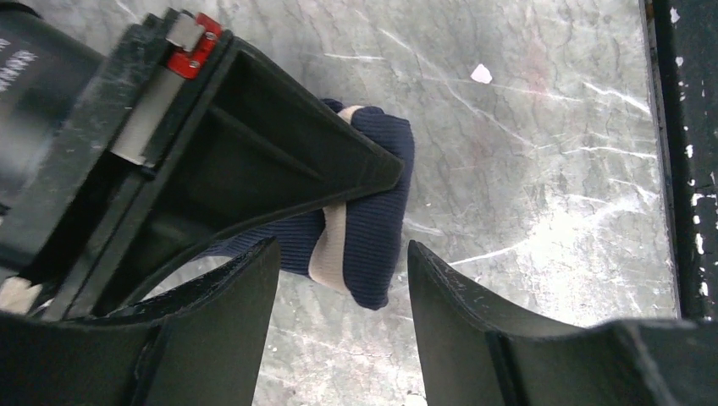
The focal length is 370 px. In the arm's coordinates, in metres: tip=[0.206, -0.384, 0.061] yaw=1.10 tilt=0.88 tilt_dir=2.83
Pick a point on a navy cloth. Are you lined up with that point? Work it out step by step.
Navy cloth: at (375, 211)
Where the gripper would land if lowered vertically: (347, 245)
Gap right in the image ≈ 0.011 m
Gap up in the image ≈ 0.014 m
Image right, in the arm's axes = (cos(yaw), sin(yaw)) = (cos(1.10), sin(1.10)) = (0.454, 0.891)
Image up, in the arm's axes = (-sin(yaw), cos(yaw)) = (-0.891, 0.454)
Move = gap right * image right + gap up * image up = 0.011 * (0.454, 0.891) + 0.014 * (-0.891, 0.454) = (-0.007, 0.016) m
Goal = tip + move = (0.206, -0.384) + (-0.007, 0.016) = (0.199, -0.368) m
Length of the move = sqrt((-0.007)^2 + 0.016^2) = 0.017 m
Lined up (within 0.02 m)? 0.017 < 0.02, so yes
